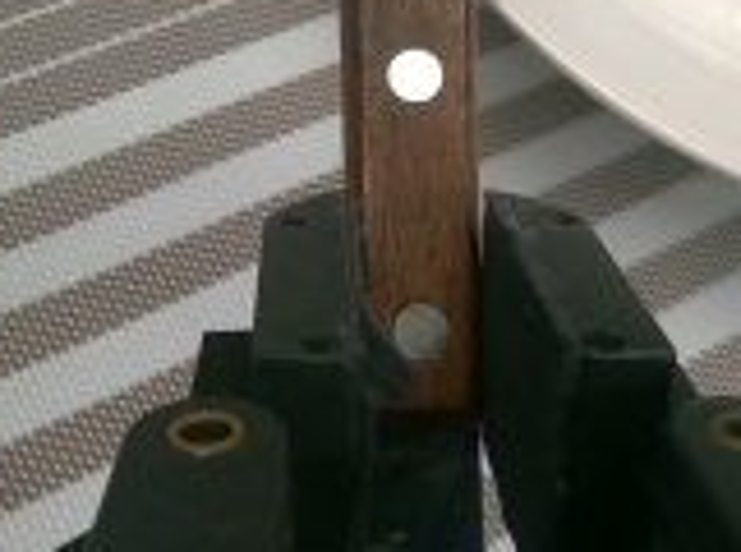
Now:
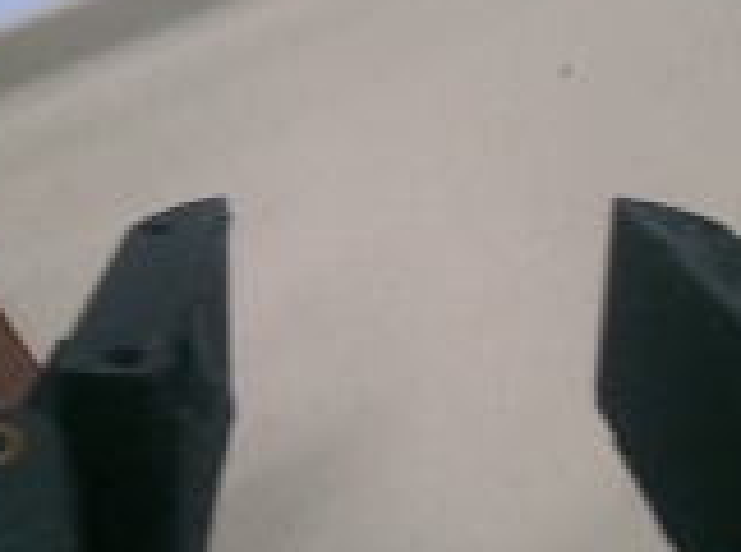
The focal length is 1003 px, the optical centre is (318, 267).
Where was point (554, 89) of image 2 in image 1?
out of view
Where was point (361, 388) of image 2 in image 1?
out of view
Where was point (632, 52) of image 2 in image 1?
out of view
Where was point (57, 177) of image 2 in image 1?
out of view
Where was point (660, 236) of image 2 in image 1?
on the gripper
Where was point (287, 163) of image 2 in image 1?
out of view
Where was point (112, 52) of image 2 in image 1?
out of view
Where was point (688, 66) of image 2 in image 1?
out of view
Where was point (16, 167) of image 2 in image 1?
out of view
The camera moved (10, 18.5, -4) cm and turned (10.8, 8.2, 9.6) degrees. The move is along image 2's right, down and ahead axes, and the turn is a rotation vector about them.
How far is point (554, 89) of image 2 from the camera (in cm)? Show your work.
Same point in image 1: out of view, so can't triangulate
Depth ≈ 19.8 cm
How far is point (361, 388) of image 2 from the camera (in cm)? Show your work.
Same point in image 1: out of view, so can't triangulate
Depth ≈ 15.2 cm
